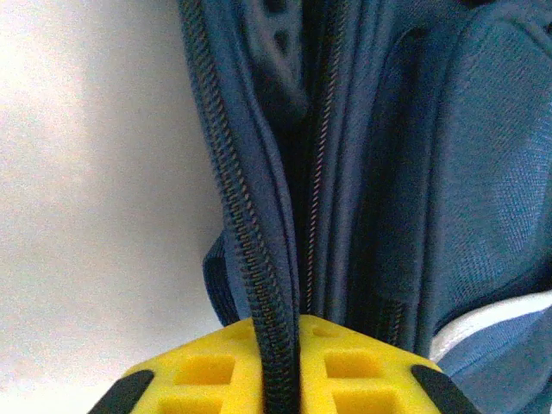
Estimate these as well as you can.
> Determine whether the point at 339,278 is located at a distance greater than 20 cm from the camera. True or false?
false
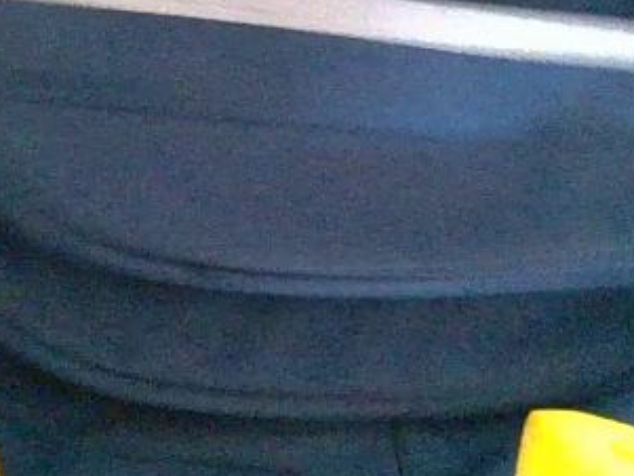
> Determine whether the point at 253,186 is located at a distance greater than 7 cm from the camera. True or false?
true
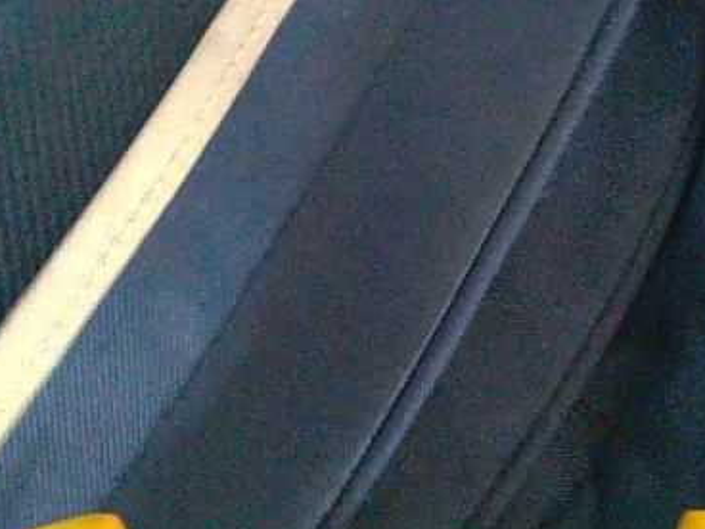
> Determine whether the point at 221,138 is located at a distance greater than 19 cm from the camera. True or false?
false
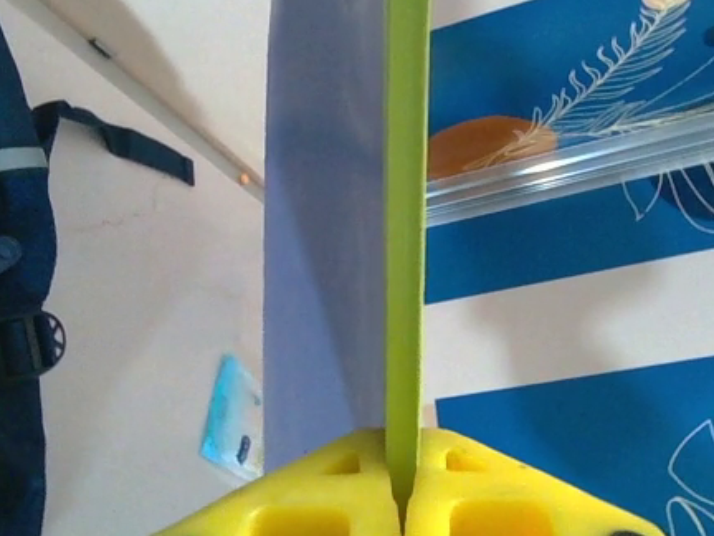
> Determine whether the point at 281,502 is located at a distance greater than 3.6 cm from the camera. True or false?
true
